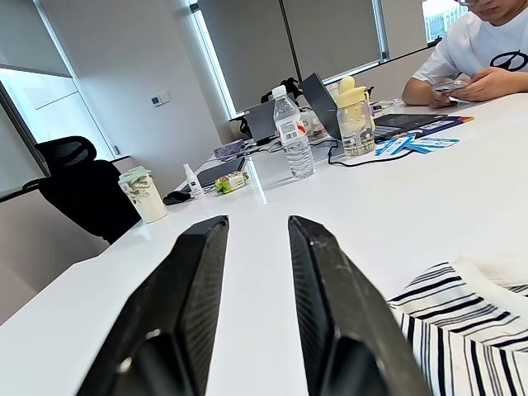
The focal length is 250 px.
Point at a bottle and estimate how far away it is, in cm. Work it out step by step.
Pixel: (294, 132)
Endpoints: (278, 86), (304, 177)
Size in the image = √((304 - 278)² + (177 - 86)²) = 95 px
Real size ≈ 21.8 cm
Depth = focal length × real size / size in the image = 250 × 21.8 / 95 = 57.4 cm
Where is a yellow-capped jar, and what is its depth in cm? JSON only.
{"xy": [355, 120], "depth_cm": 61.1}
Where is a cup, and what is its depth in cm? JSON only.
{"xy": [143, 193], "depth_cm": 67.3}
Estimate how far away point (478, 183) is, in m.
0.339
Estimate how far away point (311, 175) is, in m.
0.624
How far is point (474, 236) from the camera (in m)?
0.254
